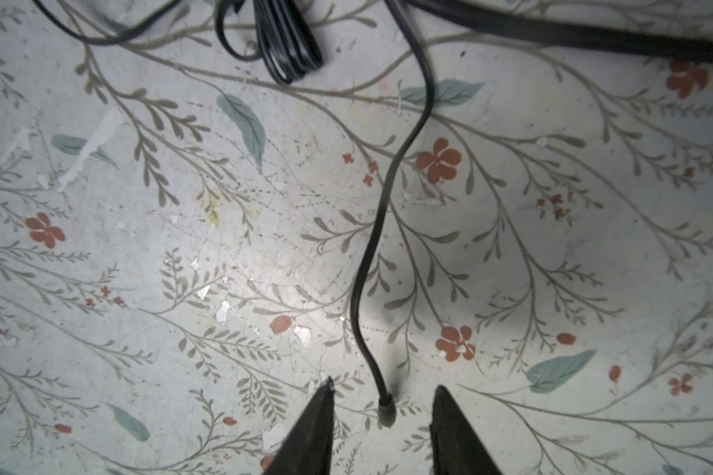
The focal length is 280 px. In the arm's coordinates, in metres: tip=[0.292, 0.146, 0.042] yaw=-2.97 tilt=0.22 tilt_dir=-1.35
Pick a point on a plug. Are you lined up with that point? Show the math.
Plug: at (387, 413)
Spot straight below the gripper: (381, 341)
Offset right in the image ≈ 0.003 m
Offset up in the image ≈ -0.036 m
Image right, in the arm's axes = (cos(yaw), sin(yaw)) = (cos(-2.97), sin(-2.97)) = (-0.985, -0.171)
Image up, in the arm's axes = (-sin(yaw), cos(yaw)) = (0.171, -0.985)
Move = offset right · image right + offset up · image up = 0.003 · (-0.985, -0.171) + (-0.036) · (0.171, -0.985) = (-0.009, 0.035) m
Target = tip + move = (0.292, 0.146) + (-0.009, 0.035) = (0.283, 0.181) m
Distance to move = √((-0.009)² + 0.035²) = 0.036 m
Lined up (within 0.02 m)? 0.036 ≥ 0.02, so no
